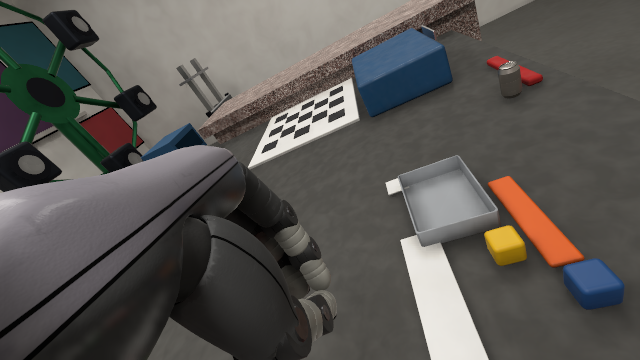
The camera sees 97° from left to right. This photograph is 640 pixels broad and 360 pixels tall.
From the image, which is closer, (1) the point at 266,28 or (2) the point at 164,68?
(1) the point at 266,28

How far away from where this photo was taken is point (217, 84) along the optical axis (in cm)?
462.5

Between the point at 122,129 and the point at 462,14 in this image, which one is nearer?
the point at 462,14

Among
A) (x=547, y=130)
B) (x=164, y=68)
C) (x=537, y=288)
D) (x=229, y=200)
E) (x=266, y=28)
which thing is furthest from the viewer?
(x=164, y=68)

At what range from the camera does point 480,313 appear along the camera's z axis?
46.9 centimetres

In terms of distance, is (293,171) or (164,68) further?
(164,68)

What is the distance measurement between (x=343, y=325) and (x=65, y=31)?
3.77 m

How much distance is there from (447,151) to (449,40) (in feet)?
3.48

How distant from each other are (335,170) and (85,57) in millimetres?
5410

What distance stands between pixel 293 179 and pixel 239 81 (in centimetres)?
395.3

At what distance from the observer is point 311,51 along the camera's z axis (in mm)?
4285

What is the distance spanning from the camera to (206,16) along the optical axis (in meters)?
4.08

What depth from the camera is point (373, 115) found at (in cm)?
124.4

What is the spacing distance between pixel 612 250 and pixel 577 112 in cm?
42.4

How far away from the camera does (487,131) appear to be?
81.9cm

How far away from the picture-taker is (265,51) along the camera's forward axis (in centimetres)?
431.2

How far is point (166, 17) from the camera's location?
13.488 ft

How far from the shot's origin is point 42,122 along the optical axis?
12.127ft

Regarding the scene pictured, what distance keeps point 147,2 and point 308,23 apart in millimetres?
2284

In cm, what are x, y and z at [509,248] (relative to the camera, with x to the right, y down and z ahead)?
(32.1, 11.6, 48.2)

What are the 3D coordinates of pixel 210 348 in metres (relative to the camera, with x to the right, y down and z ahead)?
(-0.262, 0.404, 0.682)

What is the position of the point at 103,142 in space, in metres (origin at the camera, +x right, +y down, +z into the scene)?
(-3.318, -0.575, 4.363)

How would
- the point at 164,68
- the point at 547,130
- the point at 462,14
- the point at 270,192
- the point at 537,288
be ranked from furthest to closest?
the point at 164,68, the point at 462,14, the point at 547,130, the point at 537,288, the point at 270,192
